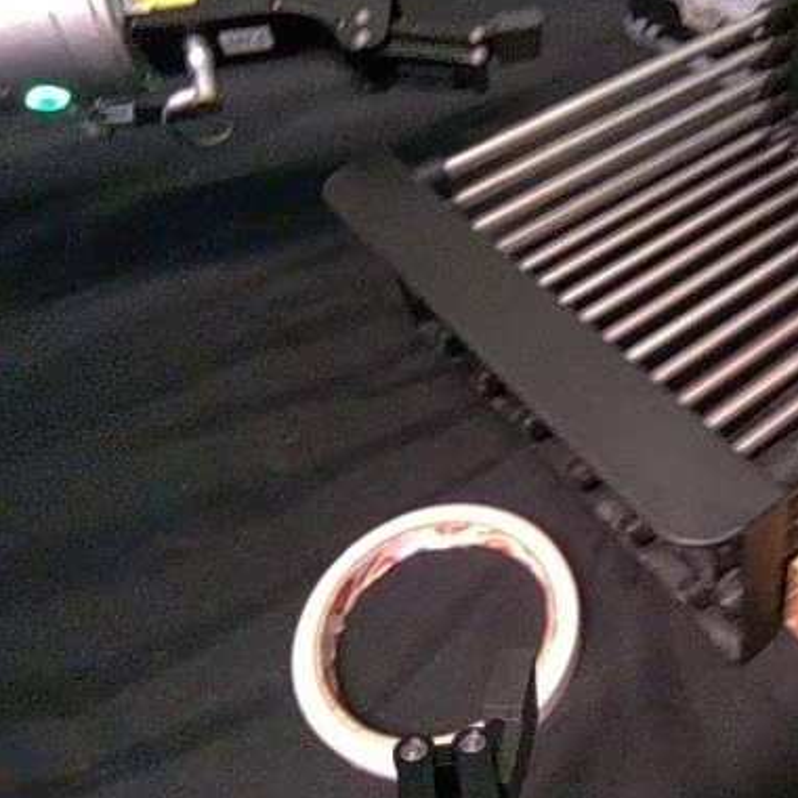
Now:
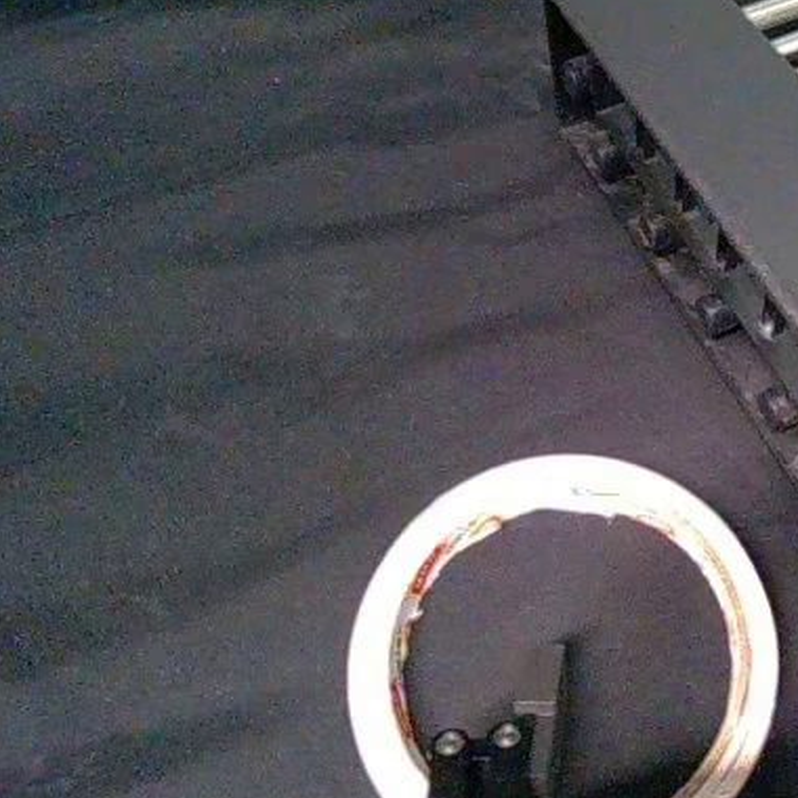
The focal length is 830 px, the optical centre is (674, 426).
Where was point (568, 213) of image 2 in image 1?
[428, 365]
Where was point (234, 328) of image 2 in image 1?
[200, 476]
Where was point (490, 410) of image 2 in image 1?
[382, 496]
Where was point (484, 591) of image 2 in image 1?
[384, 606]
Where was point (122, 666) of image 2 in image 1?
[138, 698]
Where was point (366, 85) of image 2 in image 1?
[282, 306]
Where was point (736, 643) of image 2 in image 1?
[549, 599]
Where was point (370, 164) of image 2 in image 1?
[288, 357]
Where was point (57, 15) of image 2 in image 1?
[59, 298]
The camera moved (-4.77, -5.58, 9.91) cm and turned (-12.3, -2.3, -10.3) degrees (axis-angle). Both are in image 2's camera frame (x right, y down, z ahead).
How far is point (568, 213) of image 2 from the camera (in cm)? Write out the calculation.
In image 1: (428, 365)
Lens distortion: small
Corrected for the turn = (428, 365) rotated by (12.3, 2.3, 10.3) degrees = (485, 140)
Shift in x = 485 − 568 = -83 px
Pixels from centre = 485 − 674 = -189 px
Depth = (focal length × move right − pixels from centre × move ahead) / shift = (830 × (-4.77) − (-189) × 9.91) / (-83) = (-3959.1 − (-1872.99)) / (-83) = -2086.11 / (-83) = 25.1 cm
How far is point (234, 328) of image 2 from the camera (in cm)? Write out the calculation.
In image 1: (200, 476)
Lens distortion: small
Corrected for the turn = (200, 476) rotated by (12.3, 2.3, 10.3) degrees = (249, 215)
Shift in y = 215 − 328 = -113 px
Pixels from centre = 215 − 426 = -211 px
Depth = (focal length × move down − pixels from centre × move ahead) / shift = (830 × (-5.58) − (-211) × 9.91) / (-113) = (-4631.4 − (-2091.01)) / (-113) = -2540.39 / (-113) = 22.5 cm
